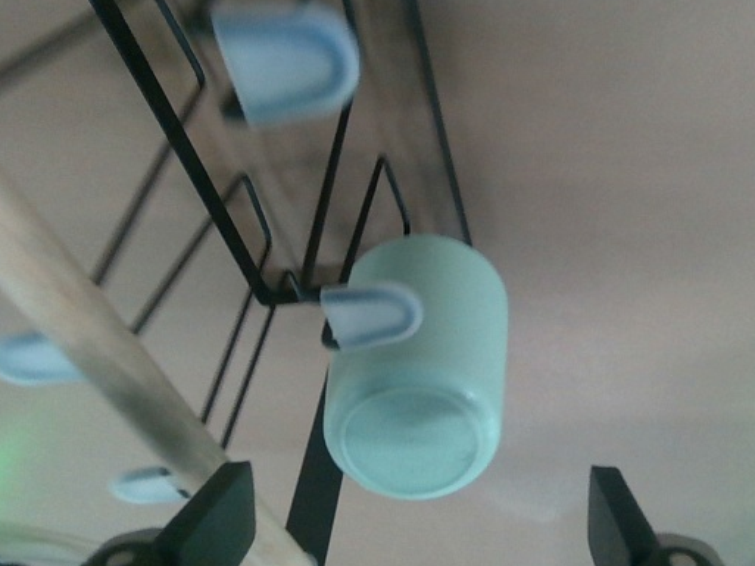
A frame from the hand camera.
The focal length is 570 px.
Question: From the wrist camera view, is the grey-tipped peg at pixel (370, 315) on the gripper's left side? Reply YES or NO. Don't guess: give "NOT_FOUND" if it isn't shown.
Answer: YES

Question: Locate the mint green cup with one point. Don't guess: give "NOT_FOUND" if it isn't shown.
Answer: (420, 377)

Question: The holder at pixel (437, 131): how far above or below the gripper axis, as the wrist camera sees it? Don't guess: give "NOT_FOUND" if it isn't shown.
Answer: up 11.4 cm

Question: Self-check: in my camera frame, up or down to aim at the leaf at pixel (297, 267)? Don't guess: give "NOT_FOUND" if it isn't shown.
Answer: NOT_FOUND

